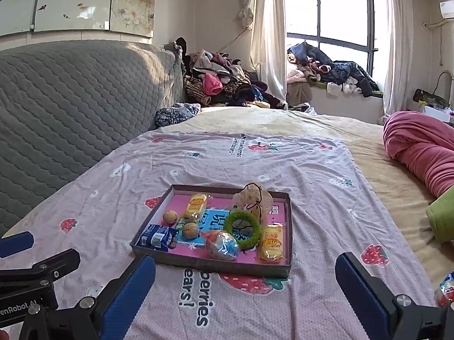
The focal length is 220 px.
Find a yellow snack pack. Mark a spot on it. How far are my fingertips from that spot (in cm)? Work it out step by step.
Where the fingertips would meet: pixel (248, 252), depth ≈ 12.9 cm
Yellow snack pack: pixel (271, 244), depth ≈ 38.2 cm
Forward = object depth - fingertip depth = 38.2 - 12.9 = 25.3 cm
Right of the fingertips ≈ 4.3 cm
Down from the fingertips ≈ 5.7 cm
Total distance = sqrt(forward^2 + right^2 + down^2) = sqrt(25.3^2 + 4.3^2 + 5.7^2) = 26.3 cm
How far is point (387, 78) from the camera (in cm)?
212.0
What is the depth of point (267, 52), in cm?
215.1
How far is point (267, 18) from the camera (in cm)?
195.4
